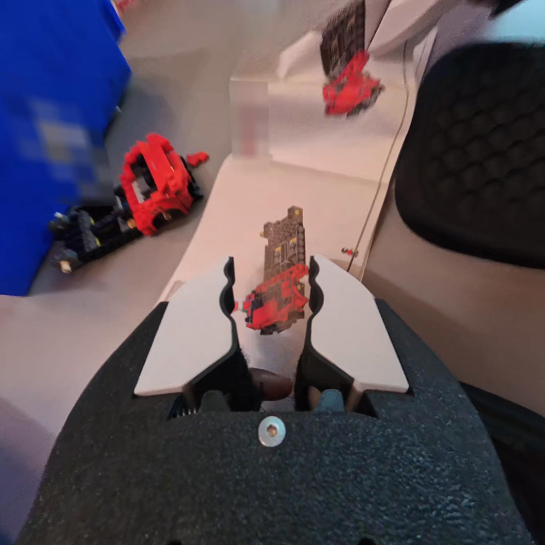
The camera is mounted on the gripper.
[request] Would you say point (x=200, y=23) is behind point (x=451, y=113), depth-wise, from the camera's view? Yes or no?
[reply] yes
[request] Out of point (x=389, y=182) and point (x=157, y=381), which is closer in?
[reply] point (x=157, y=381)
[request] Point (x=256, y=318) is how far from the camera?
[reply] 15.6 centimetres
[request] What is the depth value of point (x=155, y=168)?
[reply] 17.6 centimetres
